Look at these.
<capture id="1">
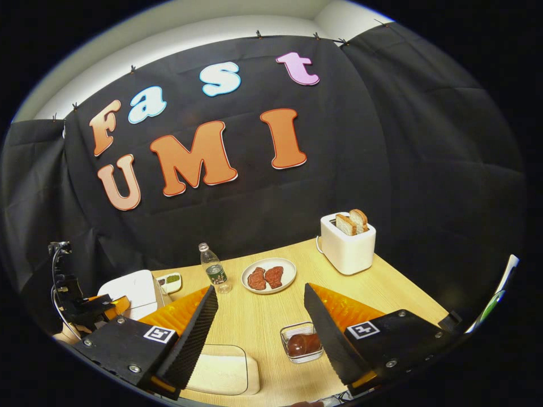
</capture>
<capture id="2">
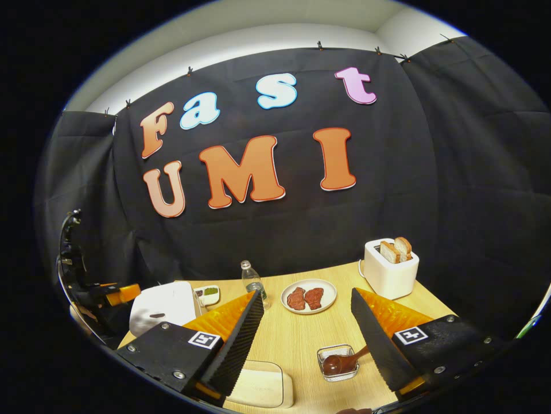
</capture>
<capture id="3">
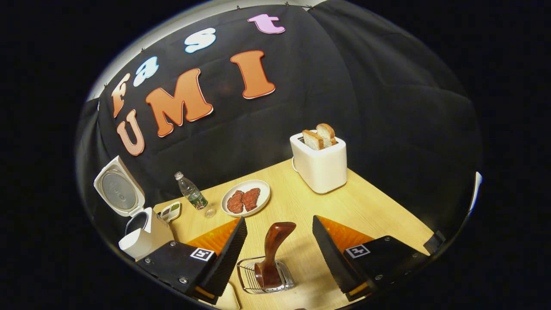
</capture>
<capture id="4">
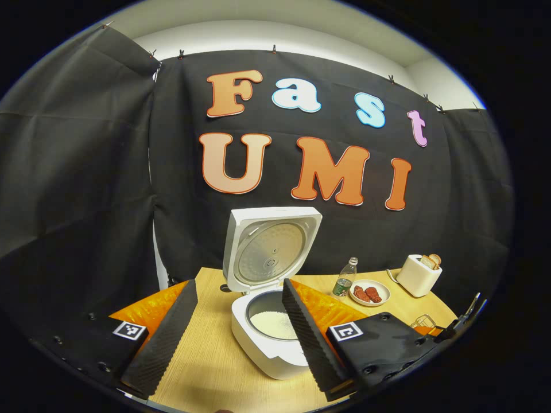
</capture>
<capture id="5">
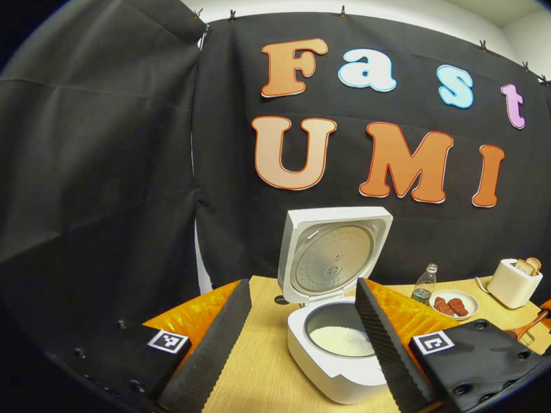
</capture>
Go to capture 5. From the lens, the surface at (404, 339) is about 0.07 m away.
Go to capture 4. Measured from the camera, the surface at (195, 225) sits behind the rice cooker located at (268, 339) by 0.63 m.
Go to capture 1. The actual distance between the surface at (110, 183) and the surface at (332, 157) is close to 1.16 m.
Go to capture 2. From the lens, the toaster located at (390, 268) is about 0.40 m away.
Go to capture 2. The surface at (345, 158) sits 0.73 m from the camera.
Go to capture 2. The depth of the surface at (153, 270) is 0.98 m.
